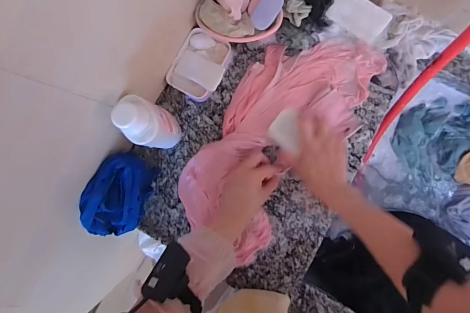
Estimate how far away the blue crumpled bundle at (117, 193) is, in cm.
59.0
